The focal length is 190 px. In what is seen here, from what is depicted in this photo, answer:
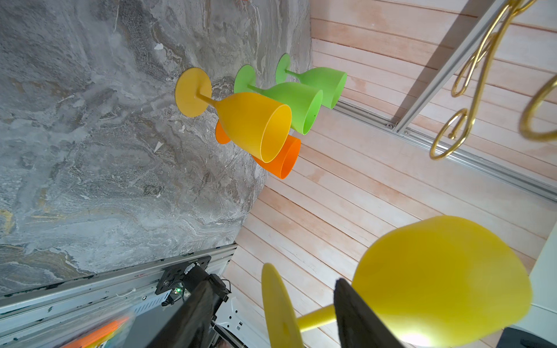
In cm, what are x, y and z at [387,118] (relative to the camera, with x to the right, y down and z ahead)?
(45.3, -22.2, 77.4)

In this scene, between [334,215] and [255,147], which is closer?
[255,147]

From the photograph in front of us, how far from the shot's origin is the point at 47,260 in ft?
0.809

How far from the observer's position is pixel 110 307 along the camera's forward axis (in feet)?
1.218

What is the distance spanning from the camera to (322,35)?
1.971 feet

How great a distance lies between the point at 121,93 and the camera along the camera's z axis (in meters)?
0.235

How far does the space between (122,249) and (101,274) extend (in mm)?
45

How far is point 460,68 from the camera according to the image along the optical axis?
0.481m

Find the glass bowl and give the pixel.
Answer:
[440,277]

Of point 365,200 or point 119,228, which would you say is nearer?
point 119,228

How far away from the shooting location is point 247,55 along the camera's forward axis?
1.278 feet

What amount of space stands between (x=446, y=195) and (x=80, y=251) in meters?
1.017

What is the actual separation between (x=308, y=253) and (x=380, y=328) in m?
0.784

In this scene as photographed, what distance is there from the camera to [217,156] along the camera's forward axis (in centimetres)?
45.0

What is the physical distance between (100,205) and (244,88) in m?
0.315

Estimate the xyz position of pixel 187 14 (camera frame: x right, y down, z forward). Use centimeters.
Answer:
(-11.3, -20.4, 25.8)

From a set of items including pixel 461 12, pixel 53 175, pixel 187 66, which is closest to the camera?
pixel 53 175

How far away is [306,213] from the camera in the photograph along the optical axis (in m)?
0.828
